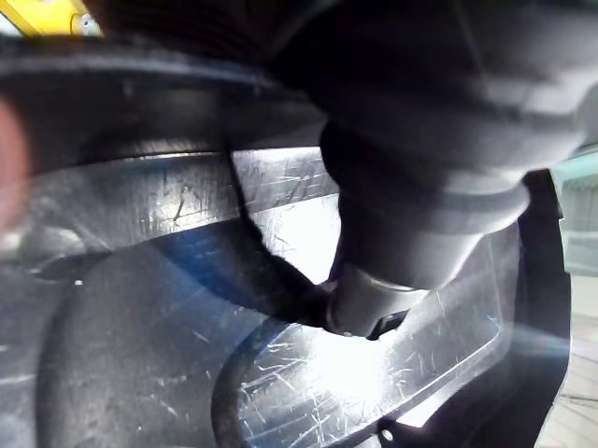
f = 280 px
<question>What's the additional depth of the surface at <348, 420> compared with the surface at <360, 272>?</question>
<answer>Around 0.043 m.</answer>
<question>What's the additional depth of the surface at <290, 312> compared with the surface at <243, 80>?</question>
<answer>Around 0.044 m.</answer>
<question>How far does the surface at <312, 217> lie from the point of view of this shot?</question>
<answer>Around 0.117 m.</answer>
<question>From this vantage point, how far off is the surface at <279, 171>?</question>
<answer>Around 0.109 m.</answer>
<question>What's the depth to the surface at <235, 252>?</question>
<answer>Around 0.108 m.</answer>
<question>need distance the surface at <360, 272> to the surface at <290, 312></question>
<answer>Around 0.047 m.</answer>
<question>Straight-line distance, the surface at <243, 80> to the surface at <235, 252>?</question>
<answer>Around 0.060 m.</answer>
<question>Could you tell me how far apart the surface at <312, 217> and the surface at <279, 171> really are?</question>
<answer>Around 0.023 m.</answer>
